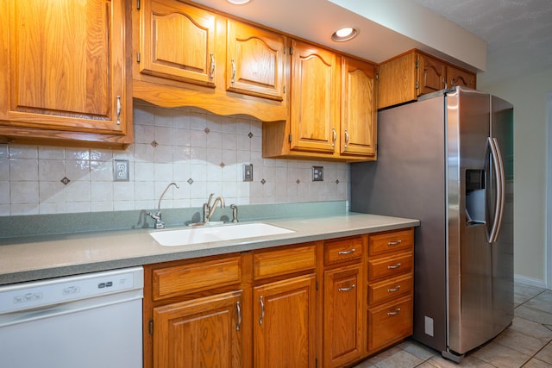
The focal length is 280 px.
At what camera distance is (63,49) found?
45.5 inches

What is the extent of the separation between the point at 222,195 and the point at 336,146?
0.89 metres

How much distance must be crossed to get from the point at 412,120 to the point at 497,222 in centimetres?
89

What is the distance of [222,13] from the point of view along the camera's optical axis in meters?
1.54

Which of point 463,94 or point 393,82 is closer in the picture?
point 463,94

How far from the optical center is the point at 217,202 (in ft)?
5.86

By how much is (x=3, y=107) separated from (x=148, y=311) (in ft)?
3.12

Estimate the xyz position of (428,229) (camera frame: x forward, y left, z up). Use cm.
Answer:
(191, -104, -31)

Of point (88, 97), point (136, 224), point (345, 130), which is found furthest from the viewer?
point (345, 130)

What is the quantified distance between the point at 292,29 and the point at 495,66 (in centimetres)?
238

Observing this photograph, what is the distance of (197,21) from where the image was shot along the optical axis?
1458 mm

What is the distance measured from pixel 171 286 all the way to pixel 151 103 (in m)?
0.94

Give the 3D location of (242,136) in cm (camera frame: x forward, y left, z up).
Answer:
(197, 23, 33)

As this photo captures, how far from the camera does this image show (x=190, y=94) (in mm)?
1477

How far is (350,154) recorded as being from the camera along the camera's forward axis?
211 centimetres

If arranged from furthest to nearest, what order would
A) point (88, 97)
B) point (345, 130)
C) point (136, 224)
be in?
1. point (345, 130)
2. point (136, 224)
3. point (88, 97)

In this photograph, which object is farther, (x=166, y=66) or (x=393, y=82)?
(x=393, y=82)

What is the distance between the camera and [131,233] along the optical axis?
1.46 m

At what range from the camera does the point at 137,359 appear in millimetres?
1051

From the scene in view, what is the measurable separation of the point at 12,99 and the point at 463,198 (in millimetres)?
2317

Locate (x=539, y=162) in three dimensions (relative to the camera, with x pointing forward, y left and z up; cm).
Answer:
(299, -281, 23)

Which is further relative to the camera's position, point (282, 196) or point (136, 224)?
point (282, 196)

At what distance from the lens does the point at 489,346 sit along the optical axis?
1.97m
